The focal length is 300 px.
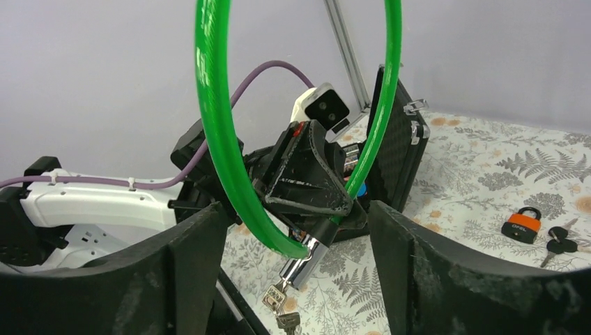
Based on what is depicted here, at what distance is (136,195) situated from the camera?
0.371 m

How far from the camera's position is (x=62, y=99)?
1.967 feet

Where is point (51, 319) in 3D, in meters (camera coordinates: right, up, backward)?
(-0.041, -0.024, -0.049)

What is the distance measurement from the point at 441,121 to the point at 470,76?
13.4cm

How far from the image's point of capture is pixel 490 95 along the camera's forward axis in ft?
2.328

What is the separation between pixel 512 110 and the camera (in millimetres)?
693

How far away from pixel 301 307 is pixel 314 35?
2.400ft

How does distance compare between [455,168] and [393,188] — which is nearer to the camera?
[393,188]

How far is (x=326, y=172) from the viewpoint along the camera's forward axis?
26.0 cm

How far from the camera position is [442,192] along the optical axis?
0.633 m

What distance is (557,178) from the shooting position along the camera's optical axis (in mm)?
554

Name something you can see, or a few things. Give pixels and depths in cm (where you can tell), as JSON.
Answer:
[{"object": "metal barrel", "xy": [304, 260], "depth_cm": 22.2}, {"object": "keys", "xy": [288, 321]}]

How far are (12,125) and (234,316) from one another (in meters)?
0.566

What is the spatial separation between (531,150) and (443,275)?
71.5cm

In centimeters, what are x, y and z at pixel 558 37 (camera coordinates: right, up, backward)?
(47.3, 24.3, -54.3)

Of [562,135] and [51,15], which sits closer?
[51,15]

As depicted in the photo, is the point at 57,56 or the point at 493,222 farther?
the point at 57,56

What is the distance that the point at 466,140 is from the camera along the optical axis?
2.358 feet
